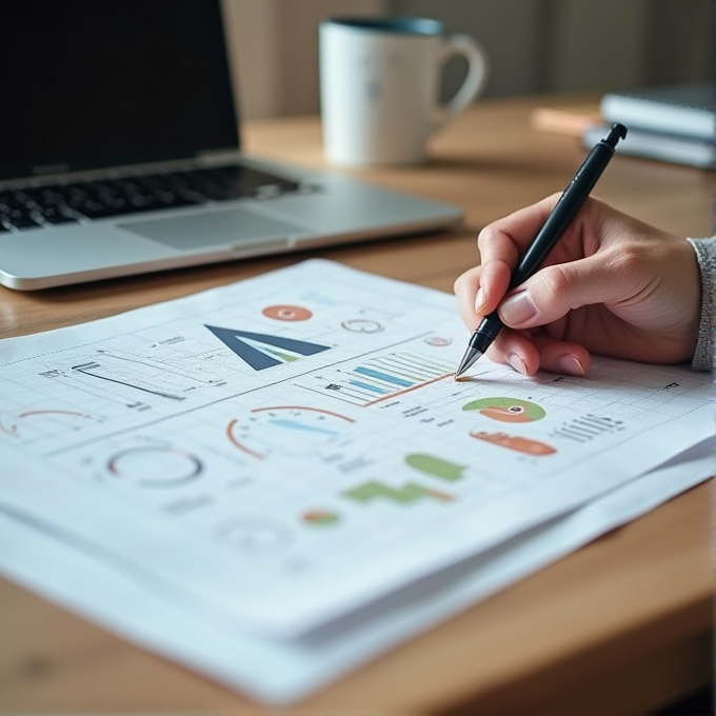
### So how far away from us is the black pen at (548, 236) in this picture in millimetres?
approx. 742 mm

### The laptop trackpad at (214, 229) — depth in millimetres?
approx. 863 mm

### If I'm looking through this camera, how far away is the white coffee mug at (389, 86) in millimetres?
approx. 1064 mm

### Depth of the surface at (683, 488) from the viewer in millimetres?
approx. 629 mm

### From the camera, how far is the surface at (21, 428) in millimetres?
approx. 641 mm

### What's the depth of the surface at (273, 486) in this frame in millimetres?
approx. 602 mm

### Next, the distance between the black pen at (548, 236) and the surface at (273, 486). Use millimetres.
approx. 210 mm

